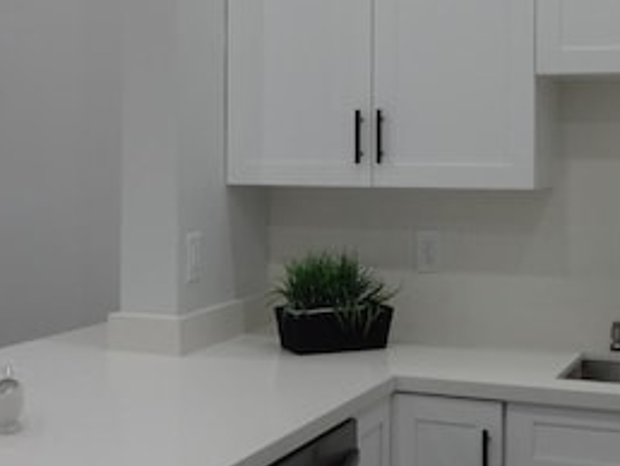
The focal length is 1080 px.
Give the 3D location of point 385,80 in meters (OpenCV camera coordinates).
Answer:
(0.20, -0.41, 2.85)

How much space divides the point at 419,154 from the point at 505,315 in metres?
0.56

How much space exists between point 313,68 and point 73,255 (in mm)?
1221

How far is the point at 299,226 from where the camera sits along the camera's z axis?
130 inches

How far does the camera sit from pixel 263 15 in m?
3.01

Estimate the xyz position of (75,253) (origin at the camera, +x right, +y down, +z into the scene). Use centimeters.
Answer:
(-79, 7, 369)

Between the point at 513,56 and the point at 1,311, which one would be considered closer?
the point at 513,56

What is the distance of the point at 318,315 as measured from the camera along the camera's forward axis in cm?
281

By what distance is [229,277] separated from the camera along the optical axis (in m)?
3.09

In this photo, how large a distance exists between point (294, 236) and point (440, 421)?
0.93 m

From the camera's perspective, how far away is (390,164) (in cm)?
286

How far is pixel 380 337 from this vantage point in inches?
114

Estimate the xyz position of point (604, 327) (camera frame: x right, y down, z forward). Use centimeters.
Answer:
(81, 26, 294)

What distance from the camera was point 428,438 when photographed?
8.47ft

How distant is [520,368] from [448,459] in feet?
1.00

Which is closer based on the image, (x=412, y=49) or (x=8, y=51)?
(x=412, y=49)

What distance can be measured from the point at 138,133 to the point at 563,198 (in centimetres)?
117

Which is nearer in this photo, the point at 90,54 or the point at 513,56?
the point at 513,56

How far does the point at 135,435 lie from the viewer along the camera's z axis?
6.59ft

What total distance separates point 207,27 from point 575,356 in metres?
1.32

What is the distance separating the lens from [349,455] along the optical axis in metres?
2.34
